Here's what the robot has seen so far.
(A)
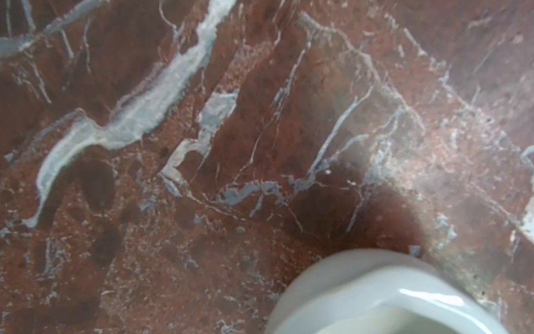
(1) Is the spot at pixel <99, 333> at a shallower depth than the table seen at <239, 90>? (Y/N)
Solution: N
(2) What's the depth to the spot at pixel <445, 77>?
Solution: 106 mm
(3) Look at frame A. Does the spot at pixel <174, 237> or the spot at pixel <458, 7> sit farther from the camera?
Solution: The spot at pixel <174, 237>
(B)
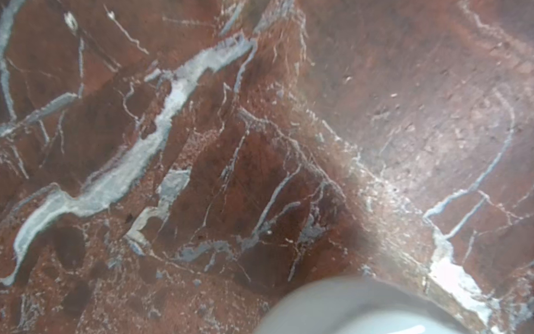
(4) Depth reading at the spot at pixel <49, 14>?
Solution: 114 mm
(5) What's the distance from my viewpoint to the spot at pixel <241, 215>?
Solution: 133 mm
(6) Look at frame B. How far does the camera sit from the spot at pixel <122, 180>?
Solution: 128 mm
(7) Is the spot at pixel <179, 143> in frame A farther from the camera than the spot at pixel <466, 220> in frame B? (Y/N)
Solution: N
